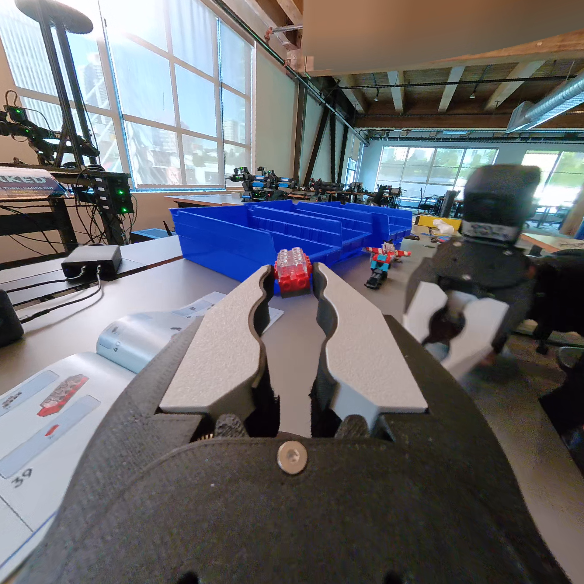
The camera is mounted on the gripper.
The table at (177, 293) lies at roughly 388 millimetres from the camera.
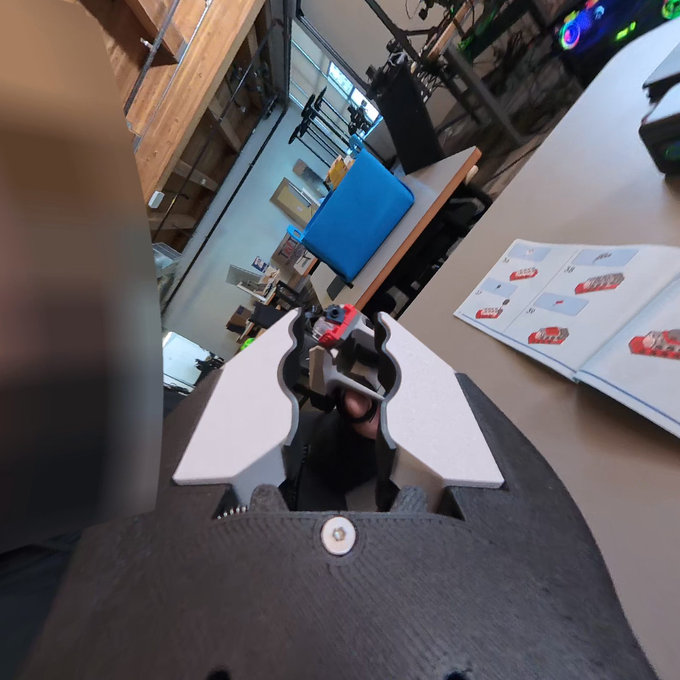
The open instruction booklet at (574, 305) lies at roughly 271 millimetres from the camera.
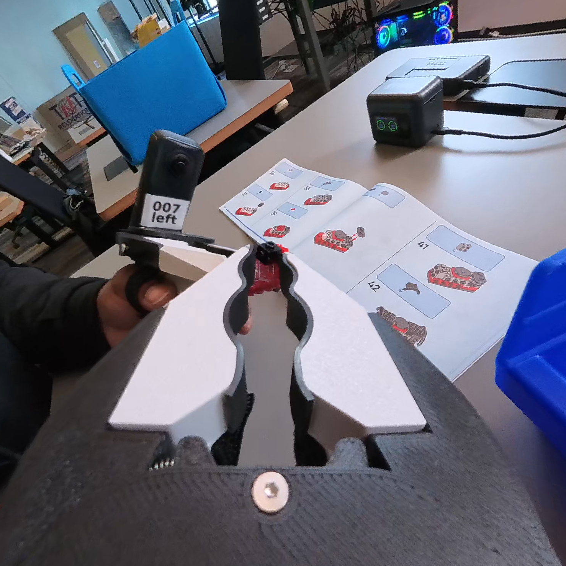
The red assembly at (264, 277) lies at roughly 148 millimetres from the camera.
